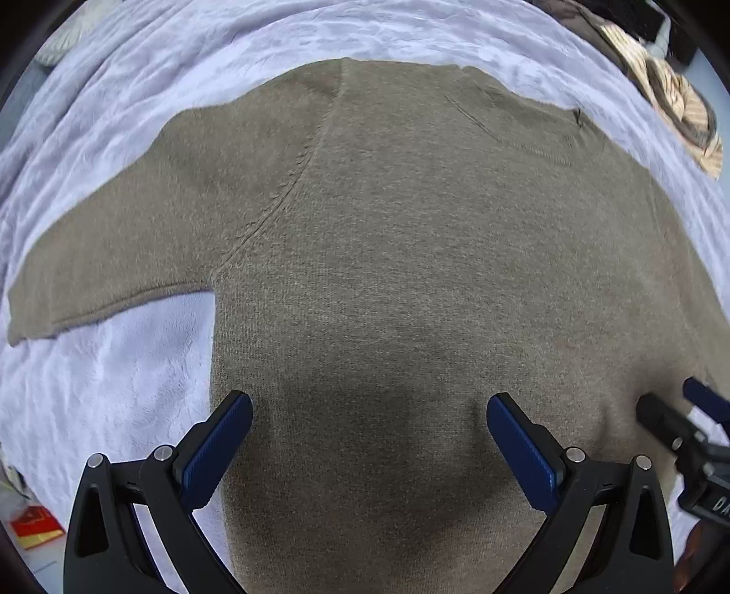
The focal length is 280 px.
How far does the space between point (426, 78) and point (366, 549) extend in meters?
0.322

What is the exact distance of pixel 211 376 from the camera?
0.425 ft

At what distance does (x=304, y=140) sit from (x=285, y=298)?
0.347 ft

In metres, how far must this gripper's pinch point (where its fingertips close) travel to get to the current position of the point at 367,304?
0.039

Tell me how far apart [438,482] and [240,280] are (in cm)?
14.6

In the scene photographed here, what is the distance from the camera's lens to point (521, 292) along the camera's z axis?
14.0cm

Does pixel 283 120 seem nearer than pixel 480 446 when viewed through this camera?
No

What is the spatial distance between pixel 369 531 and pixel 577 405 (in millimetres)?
133

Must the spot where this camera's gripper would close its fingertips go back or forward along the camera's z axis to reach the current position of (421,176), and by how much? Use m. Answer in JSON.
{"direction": "forward", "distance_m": 0.023}

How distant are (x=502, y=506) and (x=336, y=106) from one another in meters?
0.273

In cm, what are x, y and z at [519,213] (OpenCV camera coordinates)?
(9.4, -6.0, 14.9)

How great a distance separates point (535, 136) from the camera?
159 mm

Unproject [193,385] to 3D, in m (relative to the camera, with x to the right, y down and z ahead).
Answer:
(-0.094, 0.040, 0.128)

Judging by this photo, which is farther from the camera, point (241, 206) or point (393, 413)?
point (241, 206)

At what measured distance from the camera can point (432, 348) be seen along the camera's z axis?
134 millimetres

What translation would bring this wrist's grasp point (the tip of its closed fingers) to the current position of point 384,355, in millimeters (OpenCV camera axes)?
(9, -14, 3)

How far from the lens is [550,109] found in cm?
16.1

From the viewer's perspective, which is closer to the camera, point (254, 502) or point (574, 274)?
point (254, 502)

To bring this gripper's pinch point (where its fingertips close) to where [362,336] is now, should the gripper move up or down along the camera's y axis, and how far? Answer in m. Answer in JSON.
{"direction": "up", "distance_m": 0.022}

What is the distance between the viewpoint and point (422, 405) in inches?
5.05

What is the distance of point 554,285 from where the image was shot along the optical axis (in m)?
0.141

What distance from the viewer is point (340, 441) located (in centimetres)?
12.4

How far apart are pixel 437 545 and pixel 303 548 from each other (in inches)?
2.89

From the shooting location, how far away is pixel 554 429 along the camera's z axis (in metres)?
0.121

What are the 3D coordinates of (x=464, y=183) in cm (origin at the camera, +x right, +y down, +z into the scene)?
(5.9, -7.7, 15.2)
